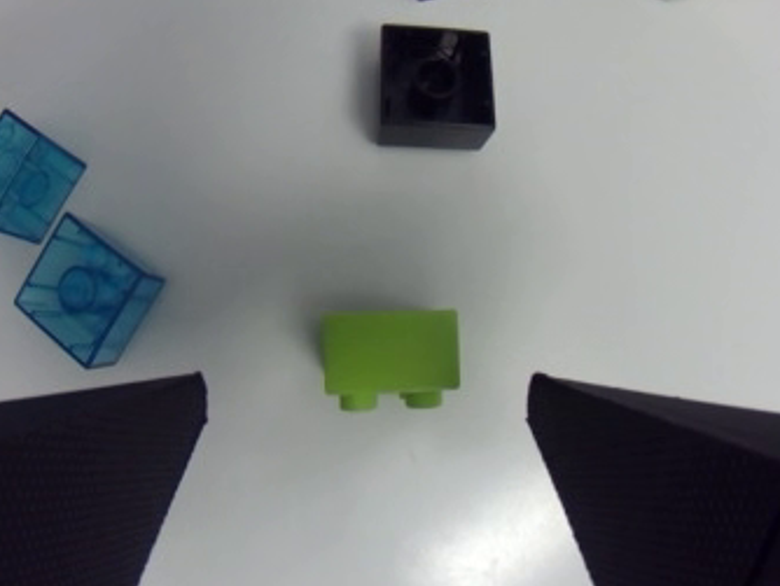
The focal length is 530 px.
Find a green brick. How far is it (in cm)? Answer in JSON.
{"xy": [386, 349], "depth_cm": 12.1}
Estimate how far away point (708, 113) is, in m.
0.169
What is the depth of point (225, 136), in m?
0.158
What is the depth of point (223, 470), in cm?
14.4
